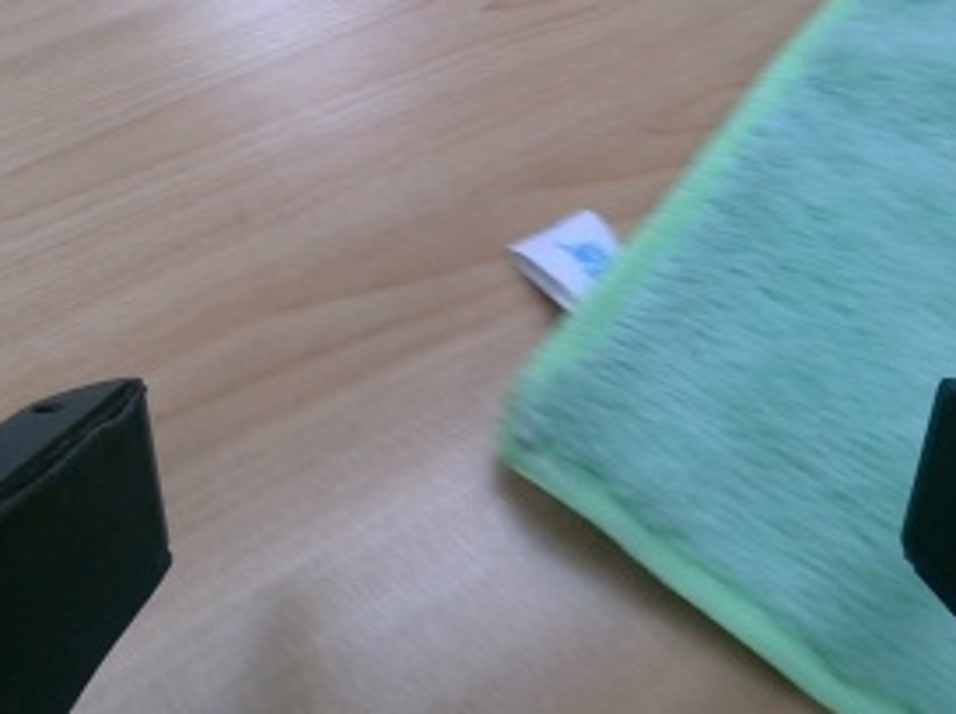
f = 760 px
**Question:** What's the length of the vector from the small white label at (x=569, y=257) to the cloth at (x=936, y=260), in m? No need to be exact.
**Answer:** The distance is about 0.08 meters.

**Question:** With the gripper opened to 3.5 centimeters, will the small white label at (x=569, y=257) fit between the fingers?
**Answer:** Yep.

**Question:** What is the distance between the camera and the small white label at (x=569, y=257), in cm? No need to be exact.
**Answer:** Approximately 16 centimeters.

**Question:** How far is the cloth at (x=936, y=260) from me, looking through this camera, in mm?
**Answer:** The cloth at (x=936, y=260) sits about 157 millimeters away.

